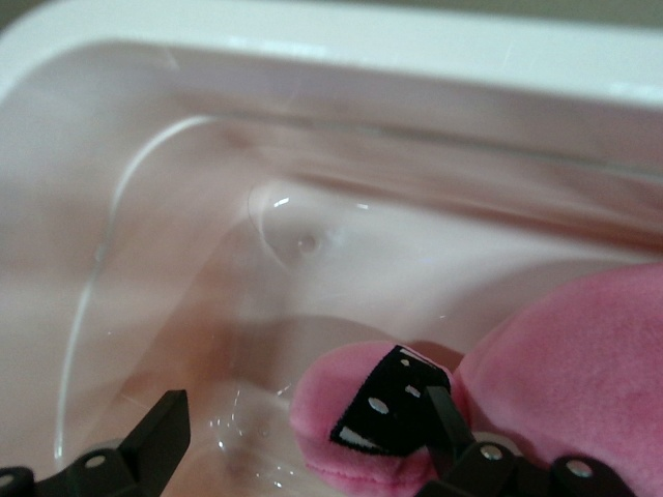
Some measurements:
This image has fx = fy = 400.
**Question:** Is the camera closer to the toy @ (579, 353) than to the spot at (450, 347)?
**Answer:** Yes

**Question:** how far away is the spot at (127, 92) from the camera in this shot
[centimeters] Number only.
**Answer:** 10.8

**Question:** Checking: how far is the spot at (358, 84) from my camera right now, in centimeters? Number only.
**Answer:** 8.1

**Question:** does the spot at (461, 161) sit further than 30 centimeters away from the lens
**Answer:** No

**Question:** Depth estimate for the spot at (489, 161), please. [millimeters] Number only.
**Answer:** 112

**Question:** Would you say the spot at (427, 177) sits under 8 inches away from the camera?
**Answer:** Yes

